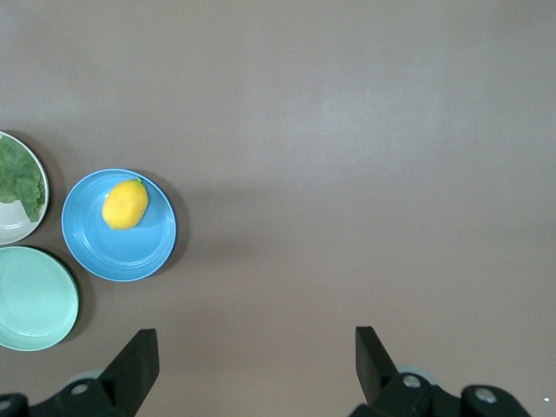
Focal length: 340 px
1. In image pixels, stepping by dx = x of the lettuce minus x of the lemon moves you which way, right or left?
left
2. From the viewpoint of someone facing the lens, which side is the lemon on when compared to the lettuce, left or right?
left
